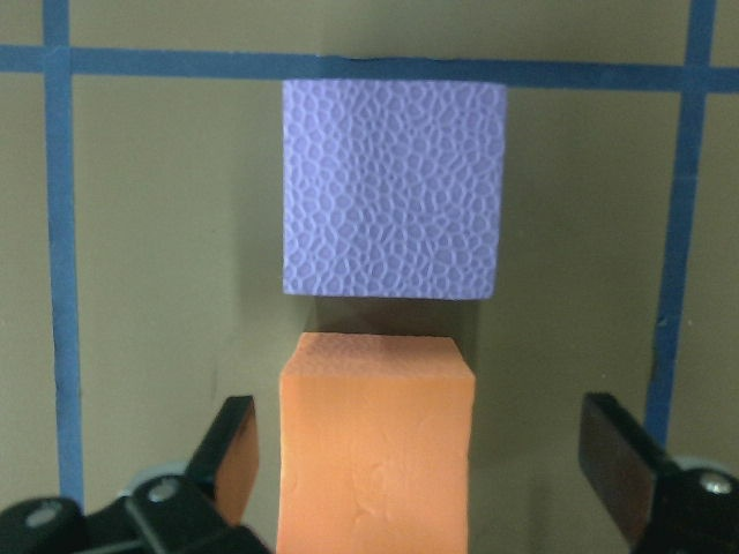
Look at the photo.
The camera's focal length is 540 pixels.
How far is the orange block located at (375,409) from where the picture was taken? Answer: 16.1 cm
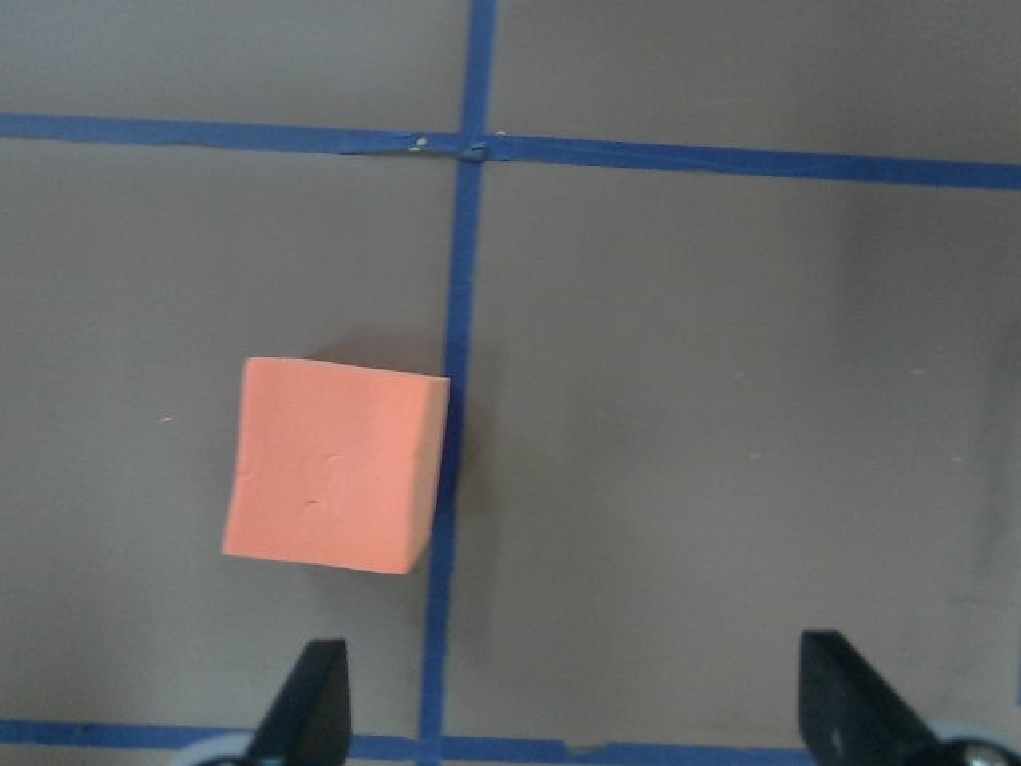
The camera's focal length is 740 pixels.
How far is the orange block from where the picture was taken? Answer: 23.2 cm
